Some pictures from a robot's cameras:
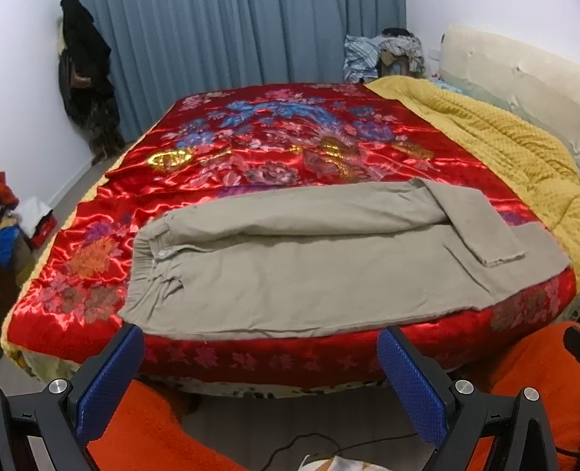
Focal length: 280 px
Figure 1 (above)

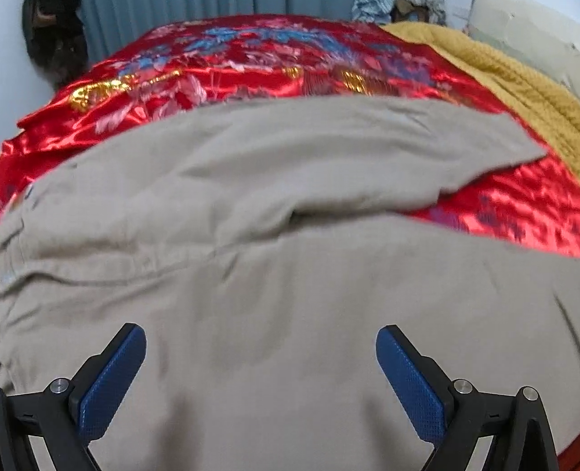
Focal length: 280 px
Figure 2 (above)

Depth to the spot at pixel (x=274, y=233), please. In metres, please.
0.20
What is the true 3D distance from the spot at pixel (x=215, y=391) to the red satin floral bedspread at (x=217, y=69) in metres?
0.43
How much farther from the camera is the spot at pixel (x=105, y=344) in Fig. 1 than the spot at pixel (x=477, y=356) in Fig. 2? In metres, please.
0.18
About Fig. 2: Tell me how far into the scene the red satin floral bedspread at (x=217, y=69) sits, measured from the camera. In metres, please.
0.37
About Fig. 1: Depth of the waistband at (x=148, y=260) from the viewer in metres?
0.44
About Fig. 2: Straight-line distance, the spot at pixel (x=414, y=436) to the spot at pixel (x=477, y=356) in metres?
0.07
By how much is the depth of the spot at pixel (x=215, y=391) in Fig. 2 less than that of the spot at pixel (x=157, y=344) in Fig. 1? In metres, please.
0.20
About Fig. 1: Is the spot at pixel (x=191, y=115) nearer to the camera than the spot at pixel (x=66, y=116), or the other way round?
spot at pixel (x=191, y=115)
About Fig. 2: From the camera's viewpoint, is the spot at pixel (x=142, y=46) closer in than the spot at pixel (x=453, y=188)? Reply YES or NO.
NO
